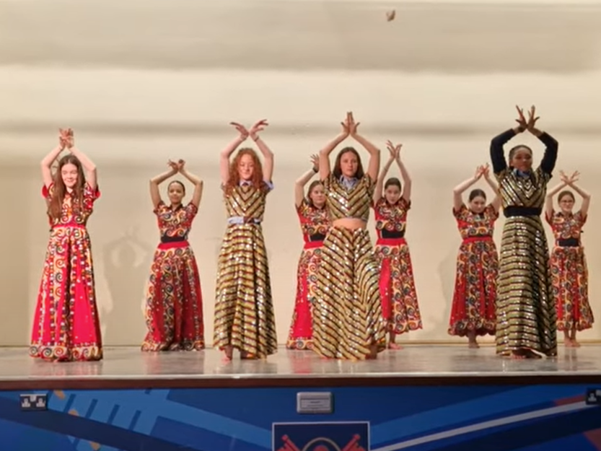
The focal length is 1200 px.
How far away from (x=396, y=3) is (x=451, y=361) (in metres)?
4.17

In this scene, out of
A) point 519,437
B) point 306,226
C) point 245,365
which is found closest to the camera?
point 519,437

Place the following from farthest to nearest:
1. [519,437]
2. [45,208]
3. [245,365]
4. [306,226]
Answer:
[45,208] → [306,226] → [245,365] → [519,437]

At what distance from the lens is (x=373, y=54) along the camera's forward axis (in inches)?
398

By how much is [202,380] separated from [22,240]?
16.1 ft

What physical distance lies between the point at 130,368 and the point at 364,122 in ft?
13.7

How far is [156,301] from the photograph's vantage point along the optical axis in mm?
8314

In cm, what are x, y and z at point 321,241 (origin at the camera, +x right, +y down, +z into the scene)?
(15, 11, 833)

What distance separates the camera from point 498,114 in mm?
10146

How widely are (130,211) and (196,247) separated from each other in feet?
2.05

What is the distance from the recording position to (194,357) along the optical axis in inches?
303

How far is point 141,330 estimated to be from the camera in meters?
9.88

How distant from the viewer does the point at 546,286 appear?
7138mm

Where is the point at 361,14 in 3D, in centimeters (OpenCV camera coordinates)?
(52, -179, 1009)

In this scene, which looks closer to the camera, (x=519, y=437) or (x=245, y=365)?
(x=519, y=437)

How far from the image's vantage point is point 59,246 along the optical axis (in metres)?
7.23

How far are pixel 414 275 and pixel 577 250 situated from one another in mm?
1502

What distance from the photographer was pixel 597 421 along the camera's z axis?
536cm

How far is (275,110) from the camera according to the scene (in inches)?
396

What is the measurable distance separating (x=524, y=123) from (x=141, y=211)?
3.99 m

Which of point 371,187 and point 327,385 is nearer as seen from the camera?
point 327,385

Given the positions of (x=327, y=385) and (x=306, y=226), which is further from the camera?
(x=306, y=226)

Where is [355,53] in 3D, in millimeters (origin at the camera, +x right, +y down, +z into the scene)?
(465, -1454, 10099)
